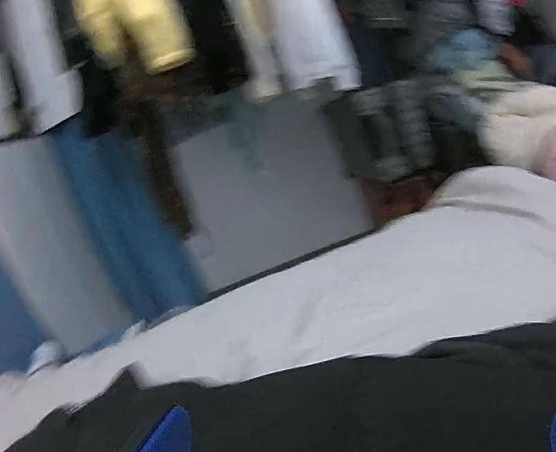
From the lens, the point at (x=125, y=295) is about 227 cm away.
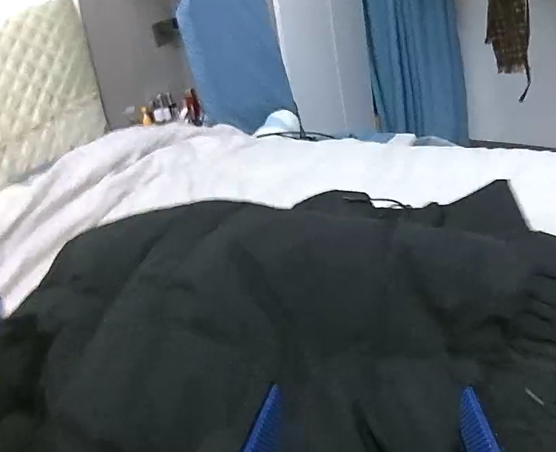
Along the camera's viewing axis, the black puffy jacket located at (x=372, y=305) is 17 cm out.
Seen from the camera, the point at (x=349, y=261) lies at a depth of 19 cm.
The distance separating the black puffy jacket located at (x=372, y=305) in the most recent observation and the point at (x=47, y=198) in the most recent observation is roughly 71 cm.
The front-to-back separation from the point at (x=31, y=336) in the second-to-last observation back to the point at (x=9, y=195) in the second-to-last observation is 22 cm.
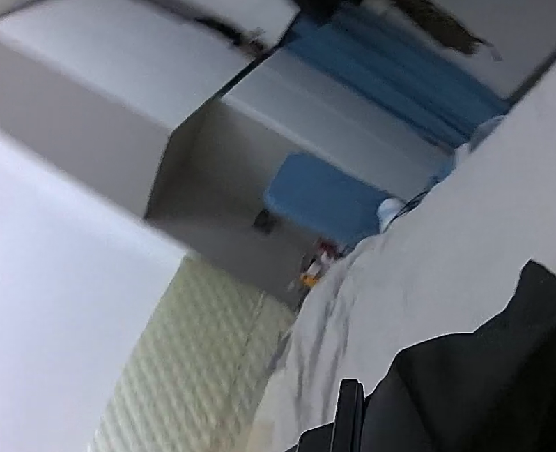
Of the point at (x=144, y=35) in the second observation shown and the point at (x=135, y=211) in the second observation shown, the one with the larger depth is the point at (x=144, y=35) in the second observation shown.
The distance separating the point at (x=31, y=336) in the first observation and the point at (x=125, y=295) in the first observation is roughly 94 cm.
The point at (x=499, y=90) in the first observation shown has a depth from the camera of 154 cm.
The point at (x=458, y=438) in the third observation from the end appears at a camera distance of 28 cm.
